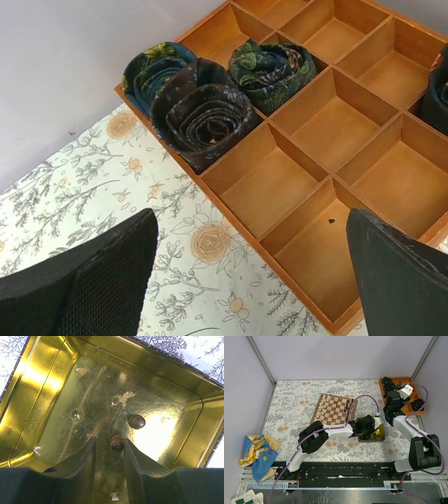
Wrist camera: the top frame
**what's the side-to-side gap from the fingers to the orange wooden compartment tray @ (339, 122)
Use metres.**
Estimate: 0.085 m to the right.

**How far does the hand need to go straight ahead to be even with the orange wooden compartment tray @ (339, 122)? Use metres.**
Approx. 0.210 m.

